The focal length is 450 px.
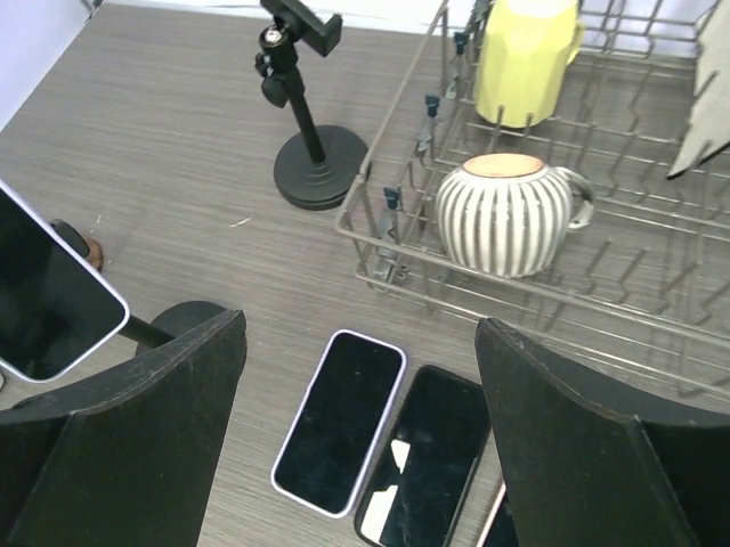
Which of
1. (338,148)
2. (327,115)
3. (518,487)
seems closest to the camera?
(518,487)

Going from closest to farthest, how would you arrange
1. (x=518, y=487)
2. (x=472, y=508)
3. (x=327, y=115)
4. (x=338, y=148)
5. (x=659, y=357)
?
(x=518, y=487), (x=472, y=508), (x=659, y=357), (x=338, y=148), (x=327, y=115)

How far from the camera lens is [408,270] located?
1.332ft

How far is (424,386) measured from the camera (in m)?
0.39

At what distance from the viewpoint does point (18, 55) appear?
688 mm

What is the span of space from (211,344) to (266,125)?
489mm

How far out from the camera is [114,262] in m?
0.51

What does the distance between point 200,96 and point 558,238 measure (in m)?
0.50

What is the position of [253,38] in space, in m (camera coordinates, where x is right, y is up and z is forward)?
(-0.161, 0.335, 0.631)

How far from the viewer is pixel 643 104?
1.584 feet

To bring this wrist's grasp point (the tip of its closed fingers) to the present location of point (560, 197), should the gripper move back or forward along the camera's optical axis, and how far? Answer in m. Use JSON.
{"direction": "forward", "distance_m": 0.163}

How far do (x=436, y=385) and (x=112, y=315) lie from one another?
0.843 feet

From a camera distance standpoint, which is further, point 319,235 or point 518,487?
point 319,235

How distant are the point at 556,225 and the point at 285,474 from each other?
29.3 centimetres

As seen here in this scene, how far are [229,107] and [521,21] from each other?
375 mm

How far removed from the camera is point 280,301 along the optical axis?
454 millimetres

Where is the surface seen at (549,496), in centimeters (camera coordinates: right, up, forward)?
(3.7, -4.5, 8.9)

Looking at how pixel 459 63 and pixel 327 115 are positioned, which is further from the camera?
pixel 327 115

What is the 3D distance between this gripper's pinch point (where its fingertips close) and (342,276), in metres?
0.31

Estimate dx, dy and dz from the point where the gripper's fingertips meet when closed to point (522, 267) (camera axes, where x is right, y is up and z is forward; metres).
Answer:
(0.118, 0.022, 0.180)

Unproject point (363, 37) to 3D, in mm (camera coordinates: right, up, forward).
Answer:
(-5, 318, 597)

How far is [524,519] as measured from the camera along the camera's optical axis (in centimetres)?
10.3

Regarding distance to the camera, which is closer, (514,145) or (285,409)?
(285,409)

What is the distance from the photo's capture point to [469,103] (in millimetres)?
472

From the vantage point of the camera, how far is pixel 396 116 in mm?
531

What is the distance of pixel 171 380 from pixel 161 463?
17 mm

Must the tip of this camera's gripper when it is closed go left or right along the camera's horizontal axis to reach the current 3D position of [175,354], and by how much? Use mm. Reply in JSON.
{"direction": "left", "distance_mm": 41}
